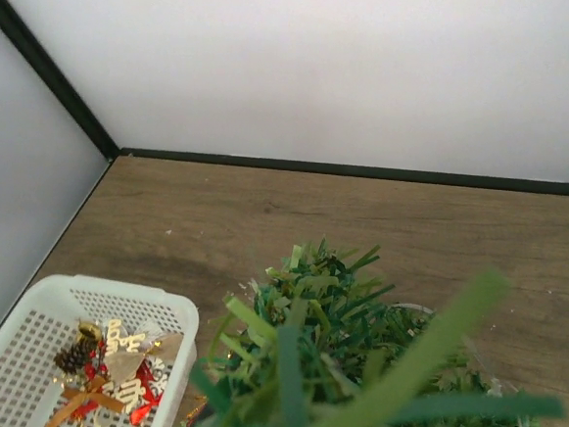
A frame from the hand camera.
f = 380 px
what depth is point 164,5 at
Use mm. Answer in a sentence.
It's roughly 547 mm from the lens.
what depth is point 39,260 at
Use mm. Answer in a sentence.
It's roughly 764 mm from the lens.
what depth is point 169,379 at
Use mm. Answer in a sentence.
It's roughly 418 mm from the lens.
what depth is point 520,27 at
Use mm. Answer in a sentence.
It's roughly 437 mm from the lens.
